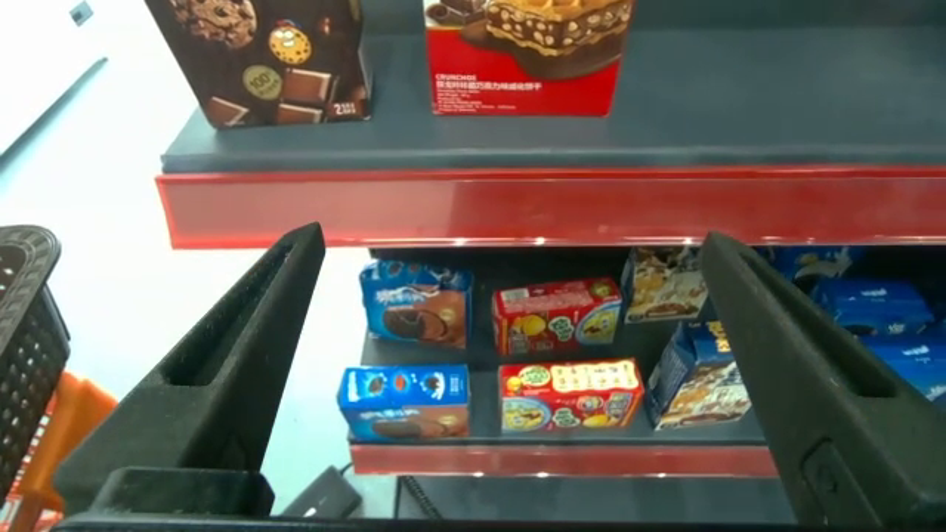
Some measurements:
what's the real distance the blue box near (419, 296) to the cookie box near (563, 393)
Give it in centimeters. 20.3
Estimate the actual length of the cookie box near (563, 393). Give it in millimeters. 148
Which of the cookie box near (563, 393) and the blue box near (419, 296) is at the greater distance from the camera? blue box
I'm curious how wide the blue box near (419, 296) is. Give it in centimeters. 13.1
